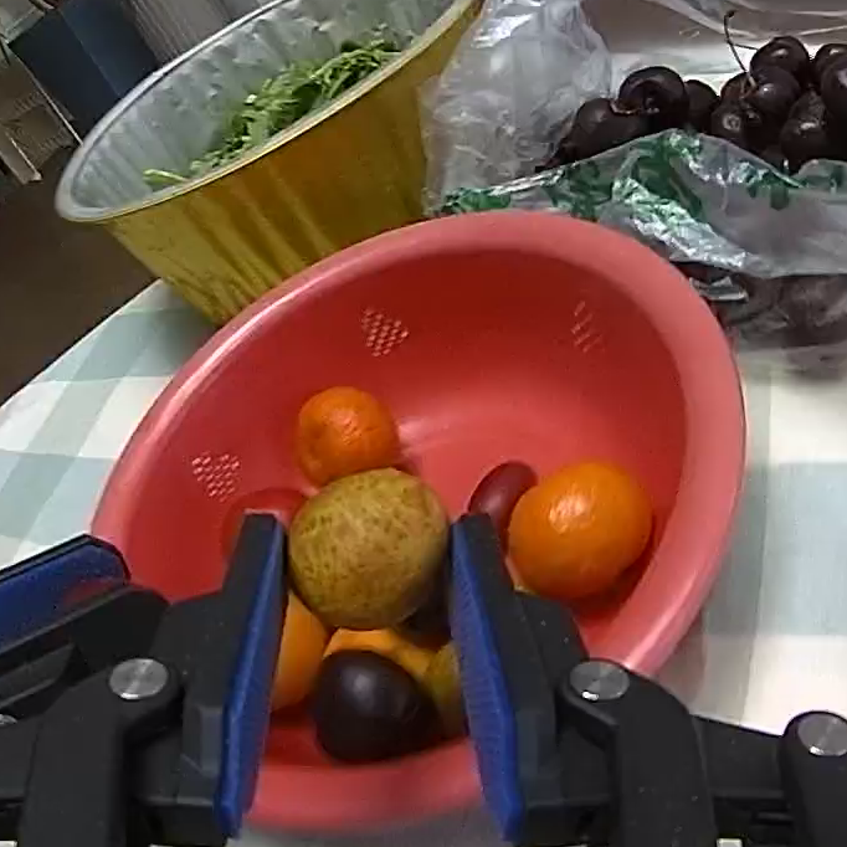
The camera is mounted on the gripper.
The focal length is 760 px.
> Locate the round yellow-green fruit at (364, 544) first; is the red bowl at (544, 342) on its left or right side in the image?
right
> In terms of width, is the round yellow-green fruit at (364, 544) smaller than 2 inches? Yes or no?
Yes
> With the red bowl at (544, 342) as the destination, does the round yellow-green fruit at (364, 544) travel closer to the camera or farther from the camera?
farther
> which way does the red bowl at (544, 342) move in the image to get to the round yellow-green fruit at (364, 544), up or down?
down
